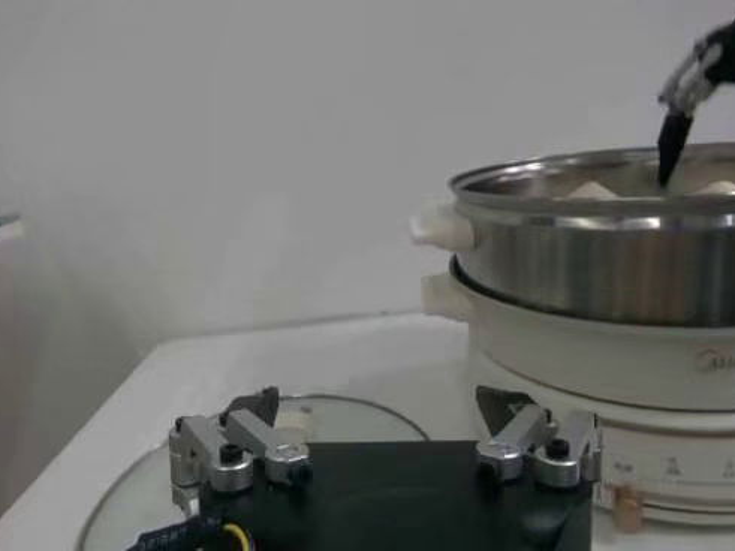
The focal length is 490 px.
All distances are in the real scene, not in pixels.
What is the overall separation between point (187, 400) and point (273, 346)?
149mm

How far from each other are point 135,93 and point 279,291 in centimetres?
32.8

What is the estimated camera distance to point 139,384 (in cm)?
60.8

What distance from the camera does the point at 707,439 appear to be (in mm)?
295

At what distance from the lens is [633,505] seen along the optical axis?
12.34 inches

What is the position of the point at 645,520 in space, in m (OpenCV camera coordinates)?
(0.189, 0.166, 0.335)

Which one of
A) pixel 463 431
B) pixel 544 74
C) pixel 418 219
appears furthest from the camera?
pixel 544 74

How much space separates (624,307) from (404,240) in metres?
0.434

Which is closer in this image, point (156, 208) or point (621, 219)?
point (621, 219)

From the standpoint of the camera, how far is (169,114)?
2.131 ft

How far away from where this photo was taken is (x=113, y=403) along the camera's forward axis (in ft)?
1.855

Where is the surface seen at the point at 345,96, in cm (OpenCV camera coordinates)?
(-3.0, -23.5, 64.7)

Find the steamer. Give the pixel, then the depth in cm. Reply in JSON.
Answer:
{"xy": [633, 255], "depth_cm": 27.6}

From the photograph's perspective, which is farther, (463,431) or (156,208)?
(156,208)

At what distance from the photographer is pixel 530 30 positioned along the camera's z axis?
2.057 feet

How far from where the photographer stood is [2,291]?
0.716 metres

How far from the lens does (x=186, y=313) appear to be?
2.401 feet

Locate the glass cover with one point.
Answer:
(126, 502)

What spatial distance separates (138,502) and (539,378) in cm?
33.5
